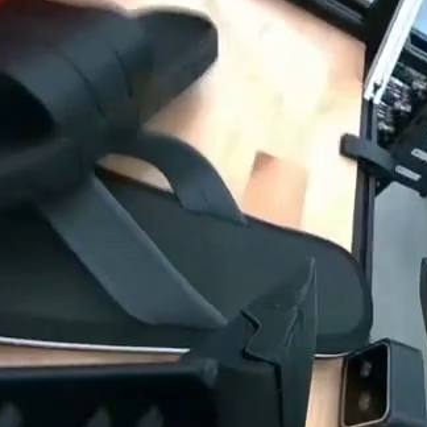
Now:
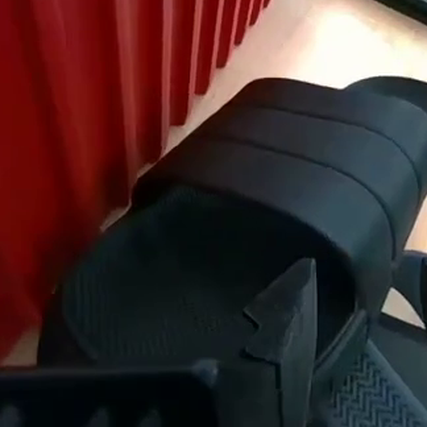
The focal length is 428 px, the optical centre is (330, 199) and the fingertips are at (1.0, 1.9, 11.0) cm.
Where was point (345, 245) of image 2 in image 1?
[41, 95]
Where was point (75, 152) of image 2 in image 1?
out of view
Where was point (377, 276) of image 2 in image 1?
[81, 121]
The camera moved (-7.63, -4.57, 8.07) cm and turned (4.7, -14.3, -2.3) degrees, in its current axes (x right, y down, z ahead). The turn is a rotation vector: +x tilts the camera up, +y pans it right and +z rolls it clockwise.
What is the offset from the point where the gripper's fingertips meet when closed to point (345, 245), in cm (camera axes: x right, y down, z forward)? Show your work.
In image 1: (41, 95)
Lens distortion: small
Without the rotation = (41, 95) rotated by (-4.7, 14.3, 2.3) degrees = (183, 134)
Shift in x = 183 - 345 = -162 px
Pixels from centre = 183 - 330 = -147 px
Depth = (focal length * move right - pixels from centre * move ahead) / shift = (428 * (-7.63) - (-147) * 8.07) / (-162) = (-3265.64 - (-1186.29)) / (-162) = -2079.35 / (-162) = 12.8 cm
Right of the camera = (x - centre x) * depth / focal length = (345 - 330) * 12.8 / 428 = 0.4 cm
Down from the camera = (y - centre y) * depth / focal length = (245 - 199) * 12.8 / 428 = 1.4 cm
Offset = (right, down, depth) - fingertips = (0.4, 1.4, 12.8) - (1.0, 1.9, 11.0) = (-0.6, -0.5, 1.8) cm
Would the fingertips close on that exact spot? no
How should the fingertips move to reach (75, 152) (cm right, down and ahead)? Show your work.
In image 1: out of view, so can't triangulate
Estimated depth ≈ 14.5 cm
Right of the camera = (x - centre x) * depth / focal length = (75 - 330) * 14.5 / 428 = -8.6 cm
Down from the camera = (y - centre y) * depth / focal length = (152 - 199) * 14.5 / 428 = -1.6 cm
Offset = (right, down, depth) - fingertips = (-8.6, -1.6, 14.5) - (1.0, 1.9, 11.0) = (-9.6, -3.5, 3.5) cm
Would the fingertips close on that exact spot? no
